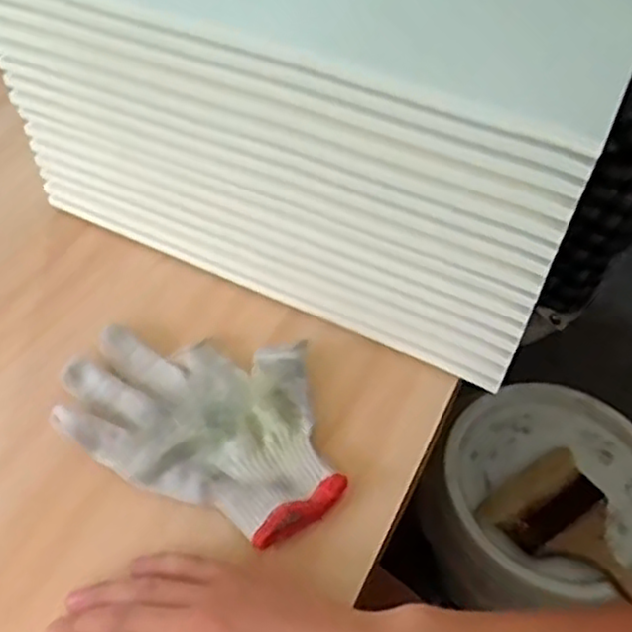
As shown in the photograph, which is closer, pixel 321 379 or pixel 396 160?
pixel 396 160

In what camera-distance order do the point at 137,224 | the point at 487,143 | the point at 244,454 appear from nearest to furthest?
1. the point at 487,143
2. the point at 244,454
3. the point at 137,224

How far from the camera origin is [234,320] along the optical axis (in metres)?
0.51

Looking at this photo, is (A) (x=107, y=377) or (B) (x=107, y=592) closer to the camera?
(B) (x=107, y=592)

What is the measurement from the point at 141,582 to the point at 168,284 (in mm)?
227

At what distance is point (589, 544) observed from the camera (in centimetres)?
76.3

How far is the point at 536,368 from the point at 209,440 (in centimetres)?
118.0

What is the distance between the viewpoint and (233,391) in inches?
18.37

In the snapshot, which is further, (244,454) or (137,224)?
(137,224)

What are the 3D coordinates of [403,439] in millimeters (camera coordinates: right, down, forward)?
(55, 77, 468)

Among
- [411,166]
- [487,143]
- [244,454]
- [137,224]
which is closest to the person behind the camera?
[487,143]

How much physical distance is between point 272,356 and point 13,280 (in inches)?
8.48

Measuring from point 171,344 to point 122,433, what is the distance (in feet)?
0.26

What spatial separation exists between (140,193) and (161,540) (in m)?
0.23

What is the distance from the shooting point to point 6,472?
16.99 inches

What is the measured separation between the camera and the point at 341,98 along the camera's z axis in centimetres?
35.6

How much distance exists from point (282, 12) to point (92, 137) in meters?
0.20

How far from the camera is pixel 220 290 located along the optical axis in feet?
1.74

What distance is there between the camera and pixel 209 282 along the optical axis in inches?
20.94

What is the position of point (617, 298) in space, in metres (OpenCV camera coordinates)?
(0.615, -0.039, 1.529)

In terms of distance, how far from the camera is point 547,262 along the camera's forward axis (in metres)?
0.38

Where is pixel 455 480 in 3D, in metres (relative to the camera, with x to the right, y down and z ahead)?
(0.152, 0.180, 0.817)

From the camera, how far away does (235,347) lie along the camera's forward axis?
0.49 metres
